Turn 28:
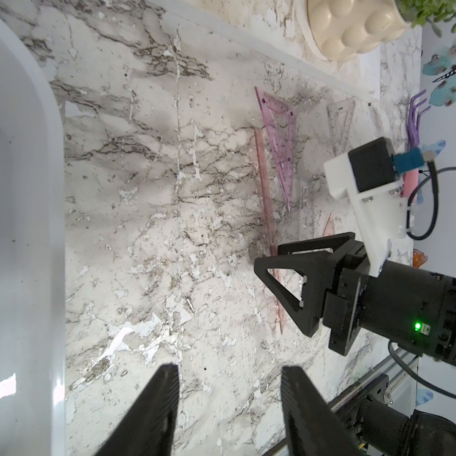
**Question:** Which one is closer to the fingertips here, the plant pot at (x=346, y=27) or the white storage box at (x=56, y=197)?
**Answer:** the white storage box

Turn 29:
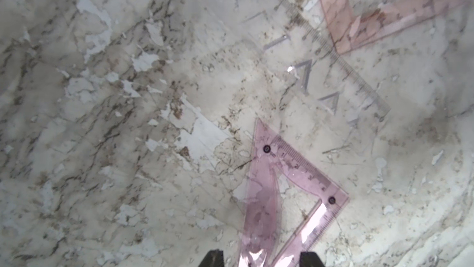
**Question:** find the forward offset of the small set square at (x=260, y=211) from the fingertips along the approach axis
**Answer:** about 27 mm

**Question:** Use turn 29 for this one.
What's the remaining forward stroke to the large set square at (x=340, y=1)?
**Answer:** about 69 mm

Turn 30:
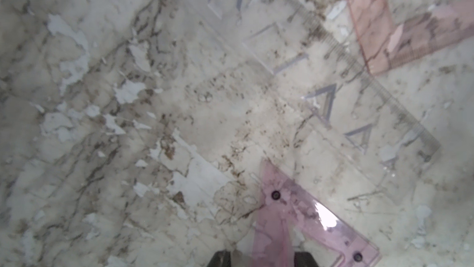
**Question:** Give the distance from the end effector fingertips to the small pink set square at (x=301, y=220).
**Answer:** about 25 mm

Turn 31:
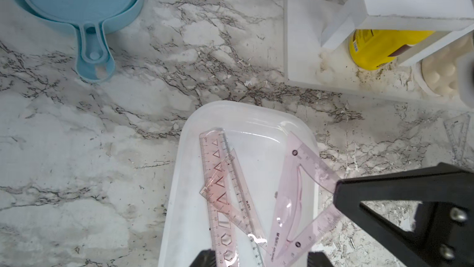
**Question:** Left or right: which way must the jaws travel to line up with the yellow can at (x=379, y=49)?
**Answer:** right

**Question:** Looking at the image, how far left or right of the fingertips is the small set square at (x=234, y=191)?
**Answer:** left by 35 mm

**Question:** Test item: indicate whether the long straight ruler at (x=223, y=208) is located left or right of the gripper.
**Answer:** left

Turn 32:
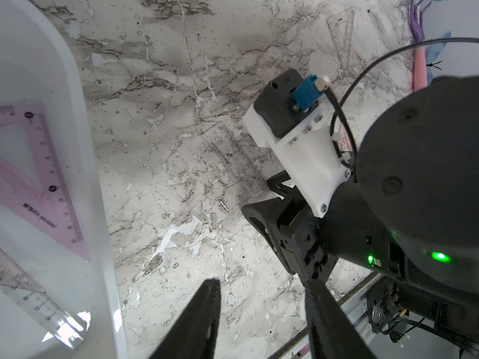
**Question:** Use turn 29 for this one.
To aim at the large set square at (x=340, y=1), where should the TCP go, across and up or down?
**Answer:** right by 43 mm, up by 101 mm

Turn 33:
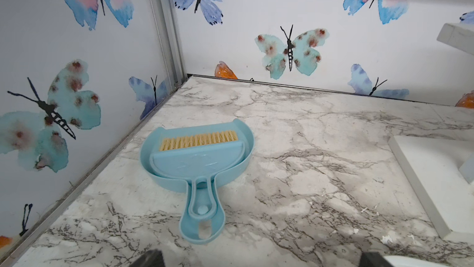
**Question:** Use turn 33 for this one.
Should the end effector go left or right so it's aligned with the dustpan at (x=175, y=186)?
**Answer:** left

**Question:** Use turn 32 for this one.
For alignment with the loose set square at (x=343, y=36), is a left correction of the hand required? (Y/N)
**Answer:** N

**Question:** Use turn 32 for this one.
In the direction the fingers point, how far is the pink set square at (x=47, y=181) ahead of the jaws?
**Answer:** about 78 mm

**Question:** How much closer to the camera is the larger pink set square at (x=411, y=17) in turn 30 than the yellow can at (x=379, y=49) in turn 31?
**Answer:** 227 mm

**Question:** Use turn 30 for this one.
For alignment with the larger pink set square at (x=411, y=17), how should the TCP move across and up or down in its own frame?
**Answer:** right by 62 mm, up by 92 mm

